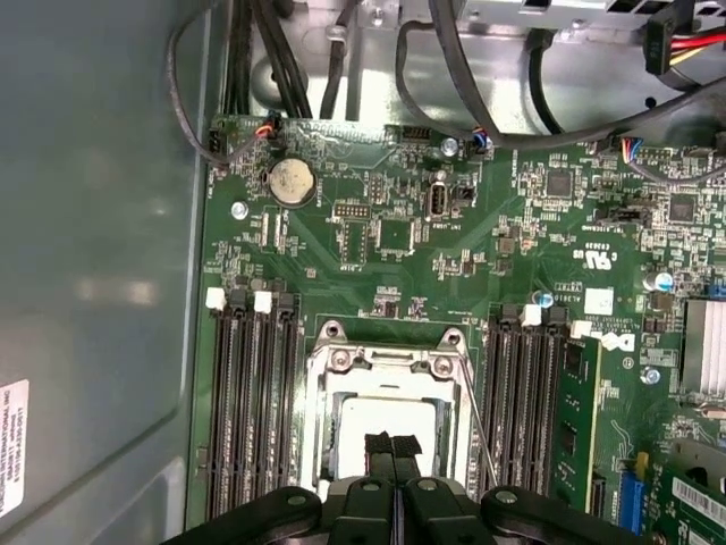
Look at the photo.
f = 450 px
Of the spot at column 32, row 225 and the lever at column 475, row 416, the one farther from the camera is the lever at column 475, row 416.
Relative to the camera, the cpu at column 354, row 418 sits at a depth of 8in.
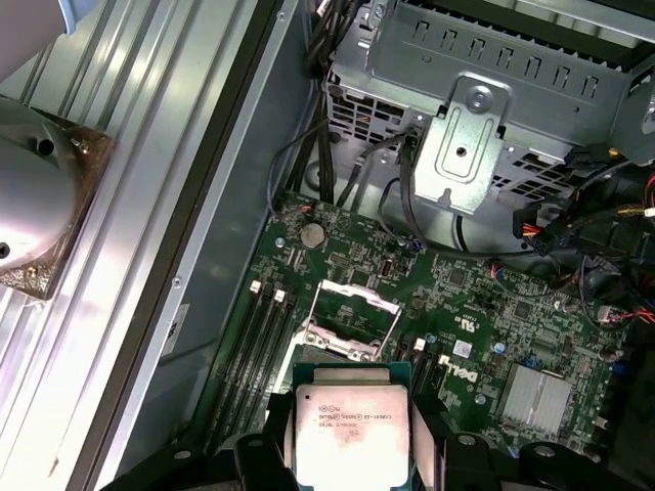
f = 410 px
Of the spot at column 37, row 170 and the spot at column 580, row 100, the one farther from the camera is the spot at column 37, row 170.
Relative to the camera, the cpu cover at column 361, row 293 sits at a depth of 11in.
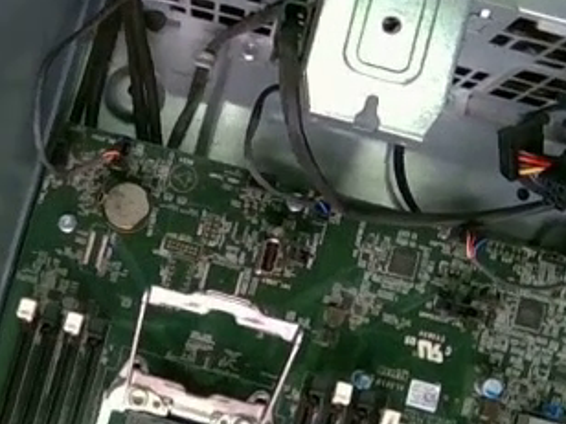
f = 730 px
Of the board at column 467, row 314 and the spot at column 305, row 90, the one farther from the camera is the board at column 467, row 314.
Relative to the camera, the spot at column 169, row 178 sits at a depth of 13in.
